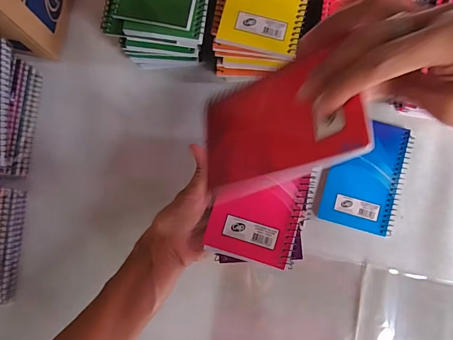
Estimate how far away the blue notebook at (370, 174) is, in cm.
43.1
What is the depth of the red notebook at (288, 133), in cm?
24.4
